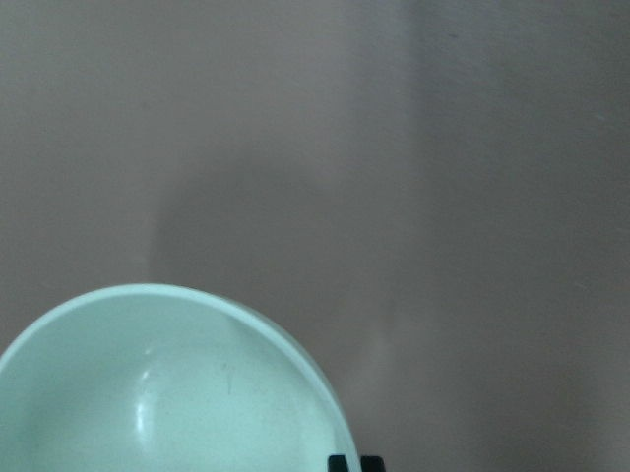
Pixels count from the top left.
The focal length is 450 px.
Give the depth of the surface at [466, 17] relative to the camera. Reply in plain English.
Roughly 8.8 inches from the viewpoint.
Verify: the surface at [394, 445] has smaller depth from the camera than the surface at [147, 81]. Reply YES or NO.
YES.
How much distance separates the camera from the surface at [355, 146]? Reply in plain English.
About 9.5 inches from the camera.
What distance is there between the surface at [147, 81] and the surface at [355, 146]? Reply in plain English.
About 5.5 inches.
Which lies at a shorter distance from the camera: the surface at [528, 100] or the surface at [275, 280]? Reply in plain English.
I'd say the surface at [528, 100].
